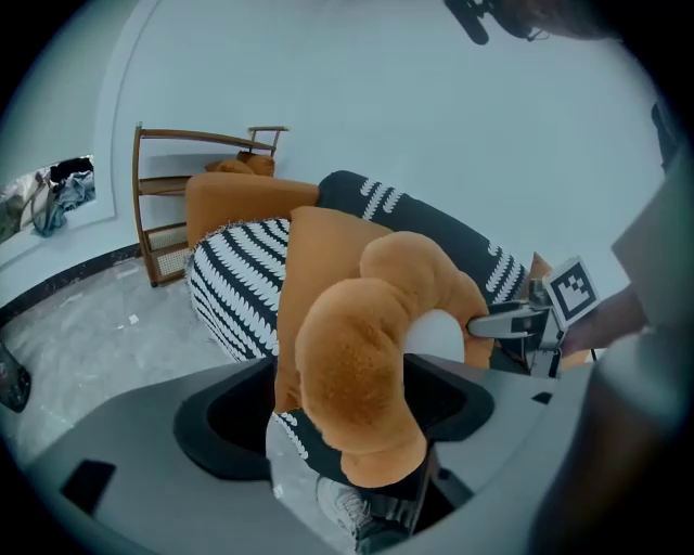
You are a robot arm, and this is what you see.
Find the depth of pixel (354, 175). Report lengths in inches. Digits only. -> 26.8
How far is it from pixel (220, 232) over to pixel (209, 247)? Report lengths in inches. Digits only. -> 2.8
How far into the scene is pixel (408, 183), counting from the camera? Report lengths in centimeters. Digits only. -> 62.4
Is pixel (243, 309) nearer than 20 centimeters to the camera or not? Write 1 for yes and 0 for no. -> 0
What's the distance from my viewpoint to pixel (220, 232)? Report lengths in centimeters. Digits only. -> 36.6
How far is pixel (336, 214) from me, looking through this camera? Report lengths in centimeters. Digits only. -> 43.4
